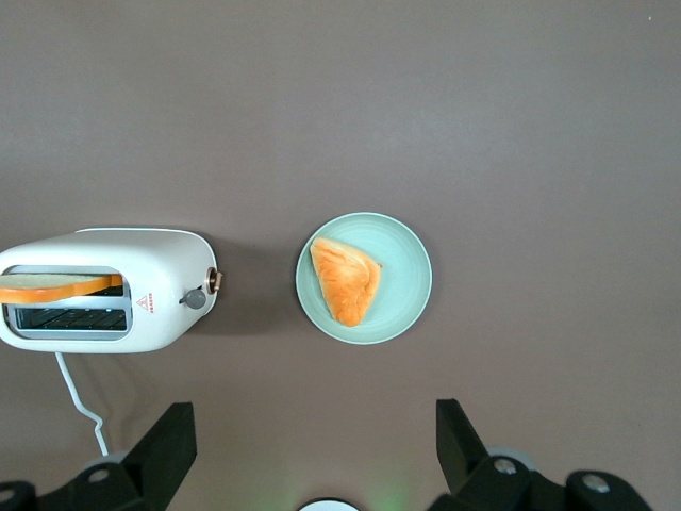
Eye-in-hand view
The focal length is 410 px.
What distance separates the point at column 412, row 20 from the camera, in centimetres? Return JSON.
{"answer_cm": 55.9}
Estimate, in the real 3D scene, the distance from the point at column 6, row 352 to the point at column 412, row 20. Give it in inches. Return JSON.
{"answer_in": 31.2}
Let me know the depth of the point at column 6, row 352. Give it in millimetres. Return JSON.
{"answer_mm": 642}
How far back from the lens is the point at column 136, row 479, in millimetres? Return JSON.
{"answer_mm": 102}
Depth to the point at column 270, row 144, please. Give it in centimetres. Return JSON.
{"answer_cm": 58.7}
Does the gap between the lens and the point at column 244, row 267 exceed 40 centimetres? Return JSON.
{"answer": true}
